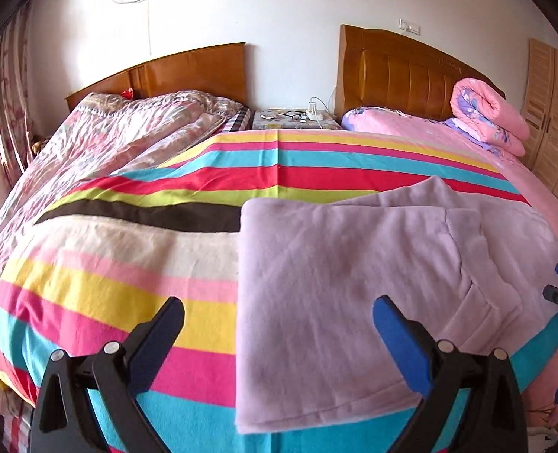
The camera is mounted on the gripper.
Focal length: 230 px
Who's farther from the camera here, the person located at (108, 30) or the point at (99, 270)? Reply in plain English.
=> I can't answer that: there isn't a person in the photo.
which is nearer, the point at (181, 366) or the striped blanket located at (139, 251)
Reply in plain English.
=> The point at (181, 366), it seems.
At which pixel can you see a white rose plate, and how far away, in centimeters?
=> I can't answer that: there isn't a white rose plate in the photo.
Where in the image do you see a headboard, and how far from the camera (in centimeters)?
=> (410, 80), 112.4 cm
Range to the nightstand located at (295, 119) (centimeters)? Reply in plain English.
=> I'd estimate 123.3 cm.
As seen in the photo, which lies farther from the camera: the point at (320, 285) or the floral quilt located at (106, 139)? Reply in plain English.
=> The floral quilt located at (106, 139) is further.
